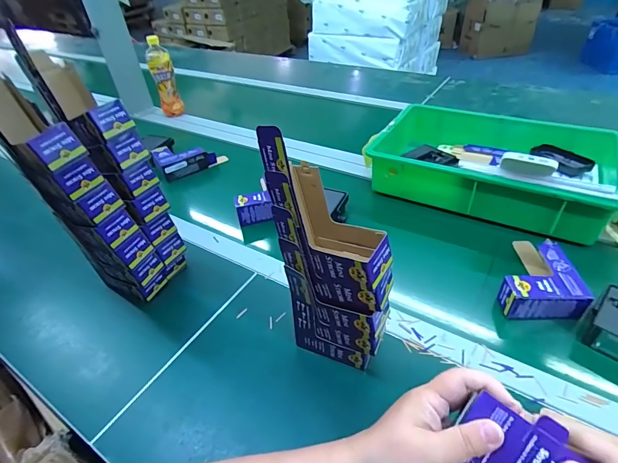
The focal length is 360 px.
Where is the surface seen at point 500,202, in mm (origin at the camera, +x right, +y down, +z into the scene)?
(322, -48, 612)

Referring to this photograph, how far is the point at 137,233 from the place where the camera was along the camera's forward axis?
497 mm

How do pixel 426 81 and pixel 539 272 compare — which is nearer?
pixel 539 272

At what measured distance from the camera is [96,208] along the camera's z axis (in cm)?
44.8

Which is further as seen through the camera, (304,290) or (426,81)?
(426,81)

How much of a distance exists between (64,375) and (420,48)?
6.947ft

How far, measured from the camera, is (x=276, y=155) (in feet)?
1.045

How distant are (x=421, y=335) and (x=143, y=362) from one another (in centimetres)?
37.4

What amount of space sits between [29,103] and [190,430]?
1.394 feet

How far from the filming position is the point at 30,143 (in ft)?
1.261

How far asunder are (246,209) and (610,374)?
0.591 meters

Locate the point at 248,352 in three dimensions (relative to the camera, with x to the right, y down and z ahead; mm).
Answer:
(-81, 163, 491)

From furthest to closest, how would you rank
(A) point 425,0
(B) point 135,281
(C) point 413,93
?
1. (A) point 425,0
2. (C) point 413,93
3. (B) point 135,281

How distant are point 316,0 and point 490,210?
172.5cm

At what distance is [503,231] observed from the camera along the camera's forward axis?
0.690 m

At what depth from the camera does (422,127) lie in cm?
85.0

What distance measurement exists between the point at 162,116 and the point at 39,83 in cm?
75.4

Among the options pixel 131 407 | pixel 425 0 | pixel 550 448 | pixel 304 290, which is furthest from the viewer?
pixel 425 0

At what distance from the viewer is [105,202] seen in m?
0.458

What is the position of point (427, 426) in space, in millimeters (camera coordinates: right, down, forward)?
(89, 147, 273)

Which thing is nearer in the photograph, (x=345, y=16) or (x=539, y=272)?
(x=539, y=272)

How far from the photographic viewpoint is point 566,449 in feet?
0.823

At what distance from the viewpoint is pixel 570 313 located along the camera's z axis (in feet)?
1.576
